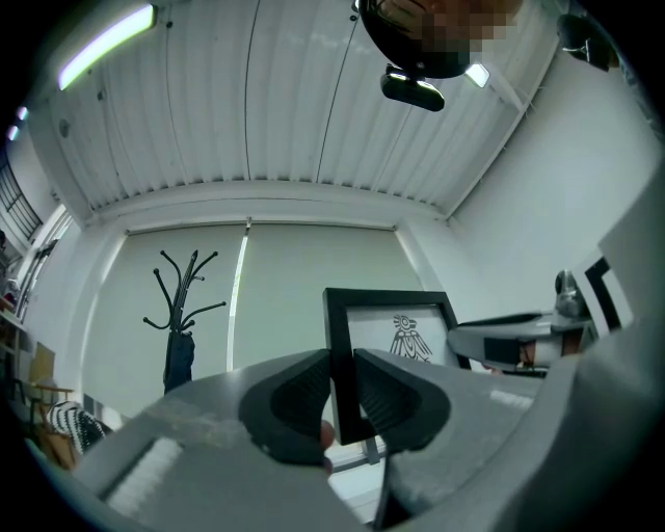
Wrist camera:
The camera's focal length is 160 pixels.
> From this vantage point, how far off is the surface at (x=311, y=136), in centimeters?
About 115.9 centimeters
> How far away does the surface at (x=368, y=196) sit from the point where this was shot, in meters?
About 1.680 meters
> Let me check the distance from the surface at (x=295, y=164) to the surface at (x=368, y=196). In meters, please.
About 0.861 meters
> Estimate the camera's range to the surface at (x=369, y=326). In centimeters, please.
About 12.9 centimeters
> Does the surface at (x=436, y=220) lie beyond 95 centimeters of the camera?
Yes
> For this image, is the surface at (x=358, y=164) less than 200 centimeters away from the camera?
Yes
